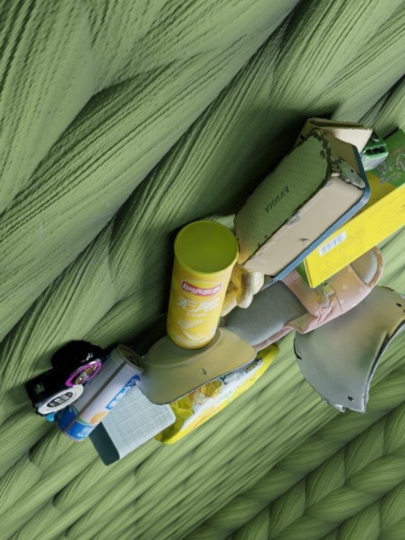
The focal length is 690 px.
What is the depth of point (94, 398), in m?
0.904
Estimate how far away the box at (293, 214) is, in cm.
75.9
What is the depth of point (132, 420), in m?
1.017
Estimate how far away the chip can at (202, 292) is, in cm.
84.1
